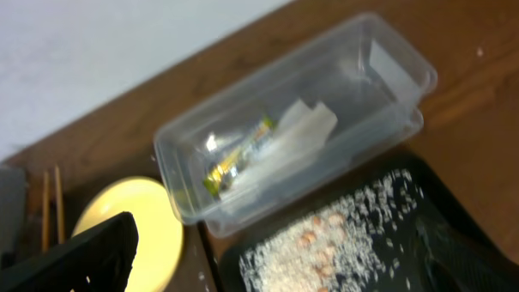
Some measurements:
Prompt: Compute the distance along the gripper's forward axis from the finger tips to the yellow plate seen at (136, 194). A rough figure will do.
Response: 0.28 meters

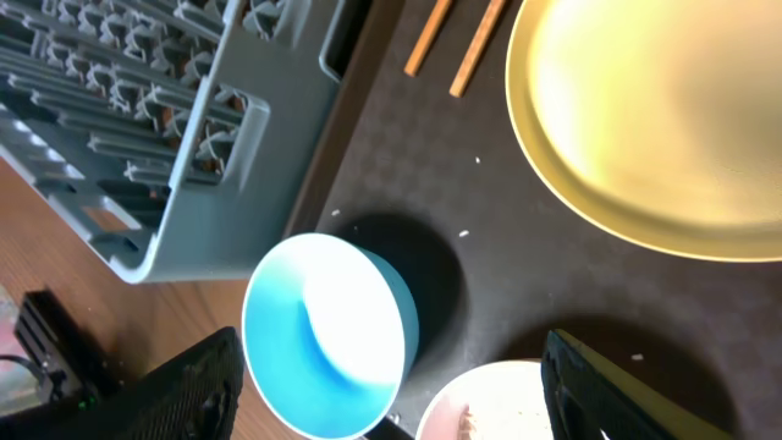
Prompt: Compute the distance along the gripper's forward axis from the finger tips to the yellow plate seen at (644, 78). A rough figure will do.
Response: 0.14 meters

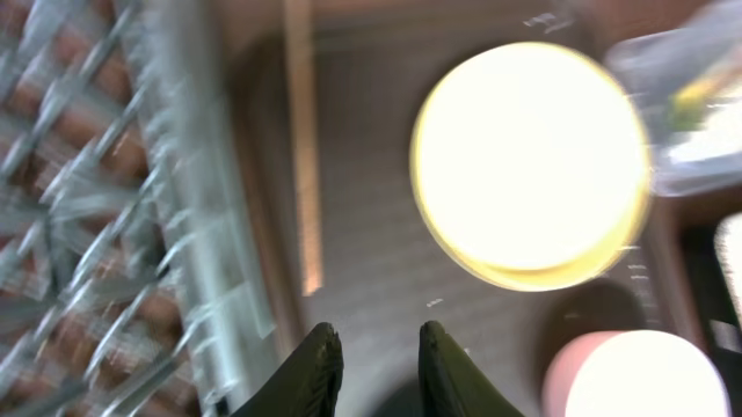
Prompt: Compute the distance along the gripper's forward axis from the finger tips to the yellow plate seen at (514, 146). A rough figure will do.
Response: 0.22 meters

